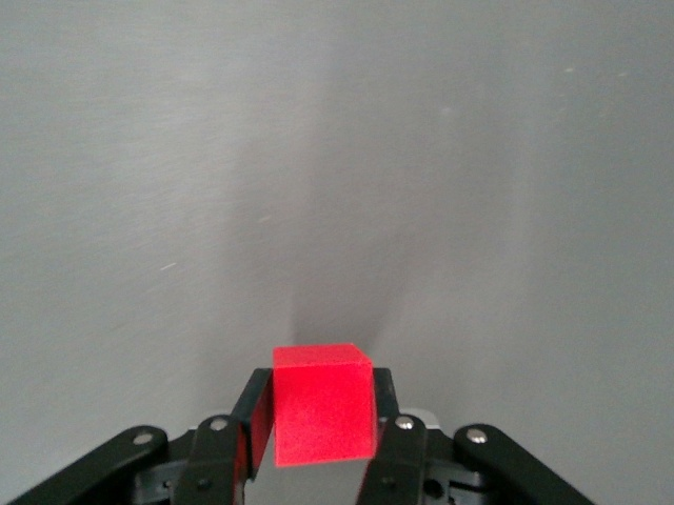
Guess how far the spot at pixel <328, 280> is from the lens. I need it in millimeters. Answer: 202 mm
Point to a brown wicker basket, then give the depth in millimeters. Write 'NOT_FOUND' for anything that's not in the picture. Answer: NOT_FOUND
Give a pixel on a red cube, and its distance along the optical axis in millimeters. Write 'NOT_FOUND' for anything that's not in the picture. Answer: <322, 405>, 149 mm
